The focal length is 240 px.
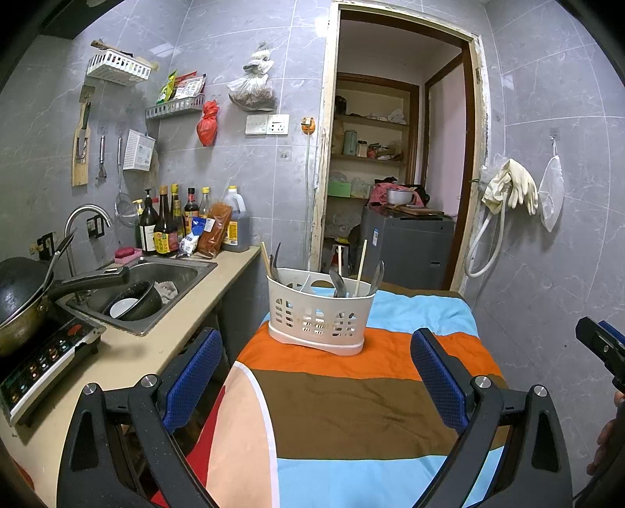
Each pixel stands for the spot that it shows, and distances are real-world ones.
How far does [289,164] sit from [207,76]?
59.7 cm

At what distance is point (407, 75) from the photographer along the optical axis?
1642mm

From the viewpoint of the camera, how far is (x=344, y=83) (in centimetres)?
178.6

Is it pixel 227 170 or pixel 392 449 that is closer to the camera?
pixel 392 449

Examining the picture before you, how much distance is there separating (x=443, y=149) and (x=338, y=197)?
985 millimetres

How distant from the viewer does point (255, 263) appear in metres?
1.028

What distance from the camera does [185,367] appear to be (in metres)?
0.078

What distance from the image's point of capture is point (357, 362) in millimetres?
406

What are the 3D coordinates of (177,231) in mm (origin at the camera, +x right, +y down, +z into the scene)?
(-556, -133, 860)

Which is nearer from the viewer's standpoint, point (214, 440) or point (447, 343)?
point (214, 440)

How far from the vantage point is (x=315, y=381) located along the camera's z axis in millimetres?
355

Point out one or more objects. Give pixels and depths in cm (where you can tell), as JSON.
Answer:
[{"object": "sink", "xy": [156, 285]}, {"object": "induction hob", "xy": [43, 360]}, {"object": "striped cloth", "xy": [352, 399], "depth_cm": 32.2}, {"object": "white slotted utensil caddy", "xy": [320, 317], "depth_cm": 40.0}, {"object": "pan", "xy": [24, 297]}, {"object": "open doorway", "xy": [395, 156], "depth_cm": 204.5}]

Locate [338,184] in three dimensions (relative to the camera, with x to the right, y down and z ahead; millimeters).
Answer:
(205, -682, 1990)

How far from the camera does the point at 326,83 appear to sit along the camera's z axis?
0.764 metres

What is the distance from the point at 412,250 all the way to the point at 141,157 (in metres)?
1.474

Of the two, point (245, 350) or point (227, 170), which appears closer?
point (245, 350)

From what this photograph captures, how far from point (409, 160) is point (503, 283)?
5.086ft

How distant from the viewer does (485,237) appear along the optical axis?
3.029ft
